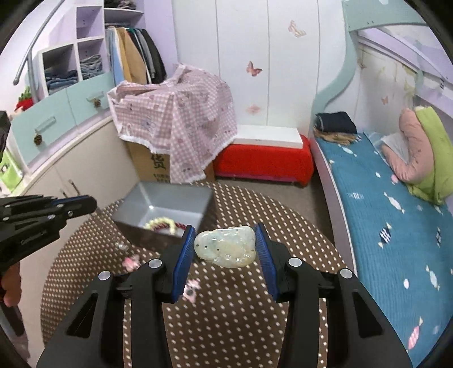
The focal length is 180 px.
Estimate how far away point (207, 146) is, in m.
1.08
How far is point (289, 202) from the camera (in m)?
1.27
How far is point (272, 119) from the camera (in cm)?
141.0
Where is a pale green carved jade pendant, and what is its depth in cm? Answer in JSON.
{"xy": [224, 245], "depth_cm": 11.3}
